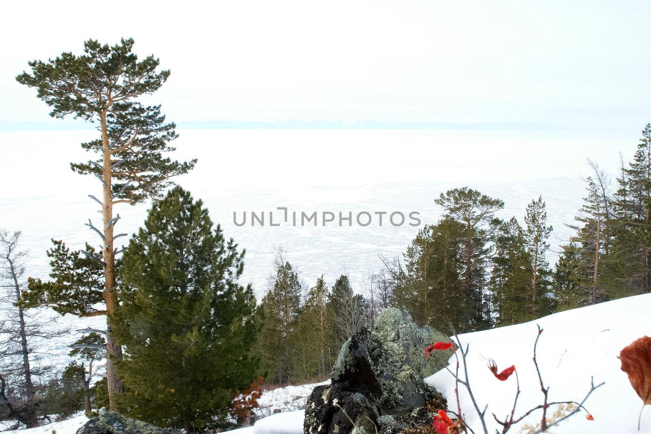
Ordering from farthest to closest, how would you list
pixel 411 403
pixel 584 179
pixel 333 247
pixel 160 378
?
pixel 333 247
pixel 584 179
pixel 160 378
pixel 411 403

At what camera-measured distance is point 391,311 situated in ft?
22.4

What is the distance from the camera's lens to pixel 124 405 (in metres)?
10.7

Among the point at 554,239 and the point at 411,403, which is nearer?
the point at 411,403

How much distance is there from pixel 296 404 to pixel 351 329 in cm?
881

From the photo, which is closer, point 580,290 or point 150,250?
point 150,250

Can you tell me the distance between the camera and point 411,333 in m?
6.48

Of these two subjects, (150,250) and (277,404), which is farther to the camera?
(277,404)

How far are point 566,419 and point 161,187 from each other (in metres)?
14.4

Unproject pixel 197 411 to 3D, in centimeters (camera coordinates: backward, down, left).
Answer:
(-1021, 457, 302)

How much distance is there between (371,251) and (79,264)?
1994 inches

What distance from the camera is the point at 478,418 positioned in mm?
4605

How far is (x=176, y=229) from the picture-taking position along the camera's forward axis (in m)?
10.4

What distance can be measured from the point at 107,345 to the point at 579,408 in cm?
1475

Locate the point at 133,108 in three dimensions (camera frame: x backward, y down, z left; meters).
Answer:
(-14.01, -3.49, 6.19)

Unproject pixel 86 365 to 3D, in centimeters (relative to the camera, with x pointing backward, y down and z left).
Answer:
(-3219, 1097, 1768)

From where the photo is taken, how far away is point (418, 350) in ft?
20.7

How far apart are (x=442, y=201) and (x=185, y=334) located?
57.3ft

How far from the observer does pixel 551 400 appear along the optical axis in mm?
4109

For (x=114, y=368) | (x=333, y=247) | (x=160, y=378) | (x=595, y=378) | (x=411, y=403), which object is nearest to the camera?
(x=595, y=378)

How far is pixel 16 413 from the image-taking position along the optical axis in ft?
71.1

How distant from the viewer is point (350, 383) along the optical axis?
5.48 metres

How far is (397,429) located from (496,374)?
2492 mm
